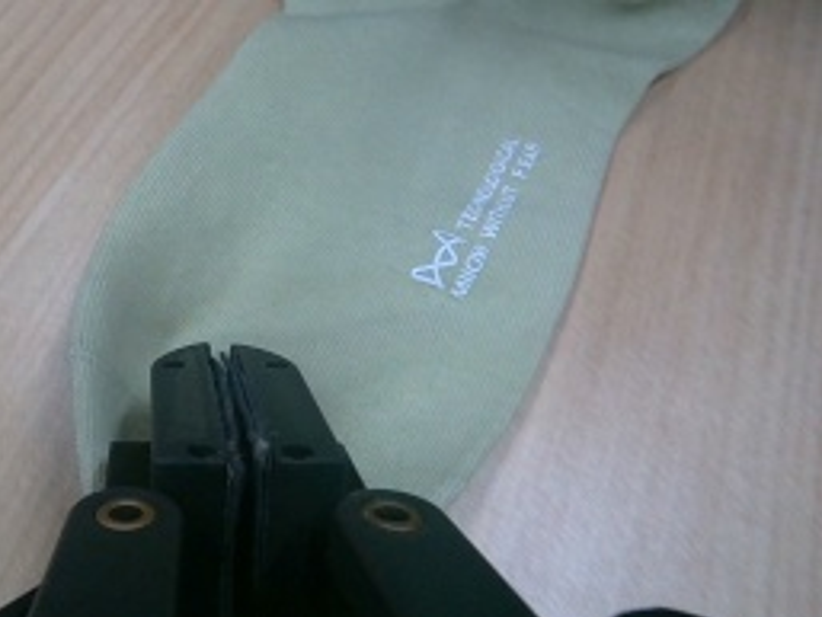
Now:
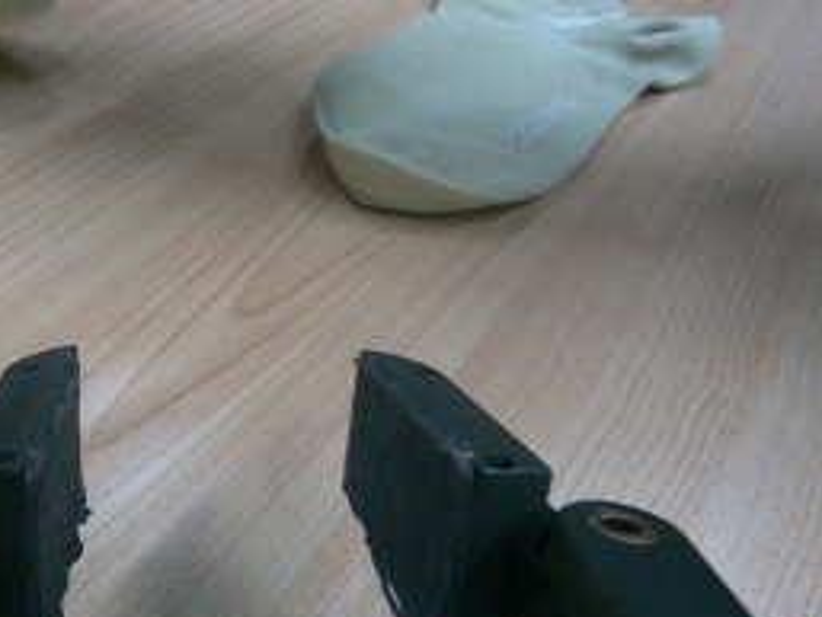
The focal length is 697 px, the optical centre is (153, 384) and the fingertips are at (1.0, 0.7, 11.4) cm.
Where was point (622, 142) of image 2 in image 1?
[625, 199]
